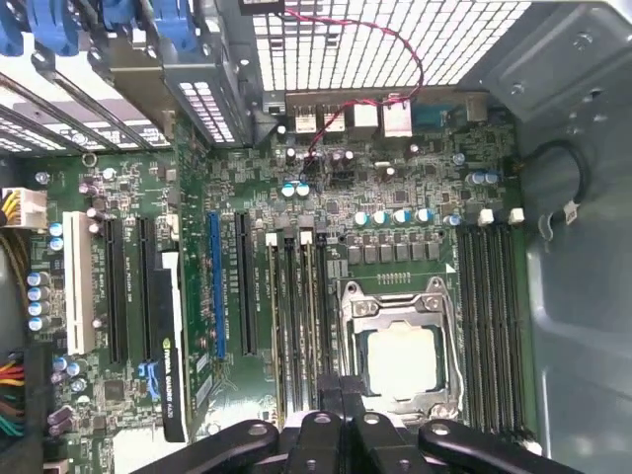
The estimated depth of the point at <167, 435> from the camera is 18.0 cm.
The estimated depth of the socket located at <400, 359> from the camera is 24.7 cm.
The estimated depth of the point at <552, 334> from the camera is 24.5 cm.
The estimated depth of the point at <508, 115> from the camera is 26.5 cm.
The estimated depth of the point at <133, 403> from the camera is 24.4 cm.
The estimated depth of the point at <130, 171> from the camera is 25.0 cm.
